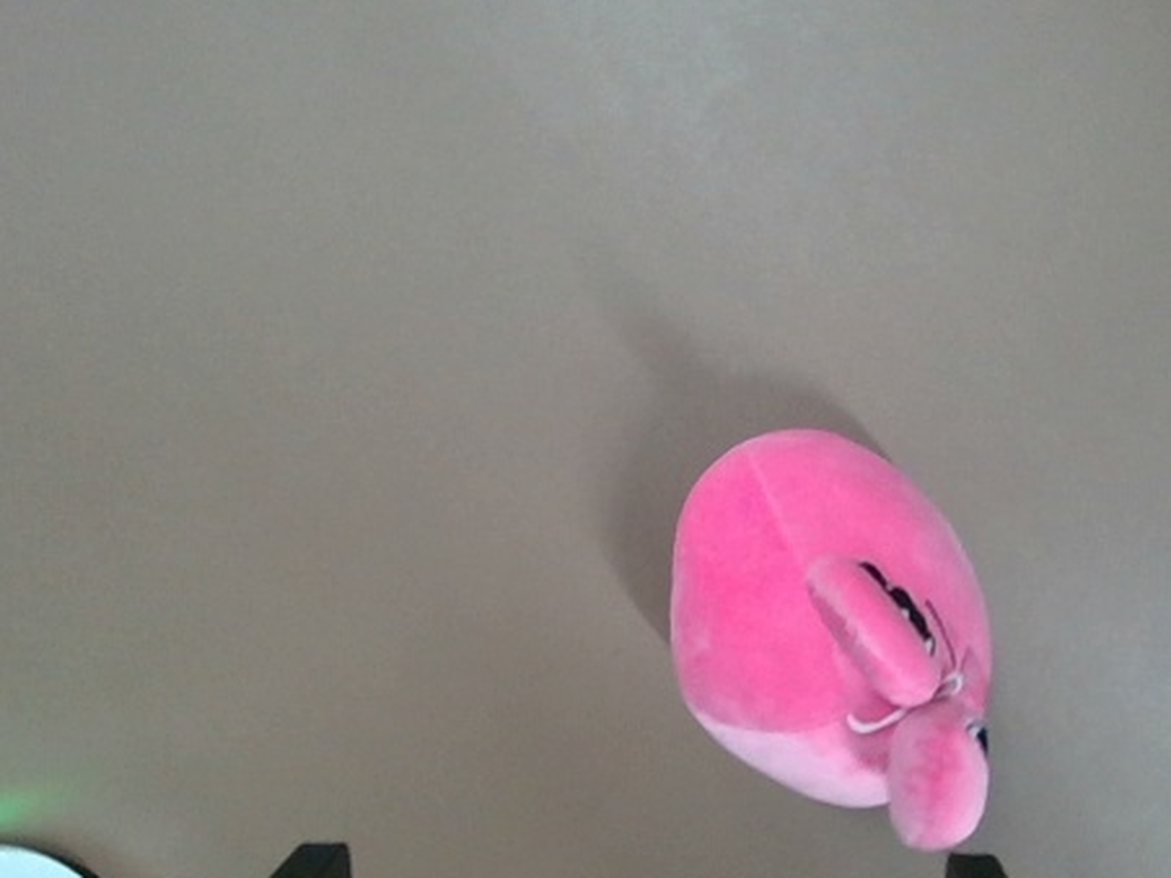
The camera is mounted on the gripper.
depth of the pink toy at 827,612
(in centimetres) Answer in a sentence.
The distance from the camera to the pink toy at 827,612 is 36.8 centimetres.
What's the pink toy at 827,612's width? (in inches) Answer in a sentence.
The width of the pink toy at 827,612 is 5.5 inches.
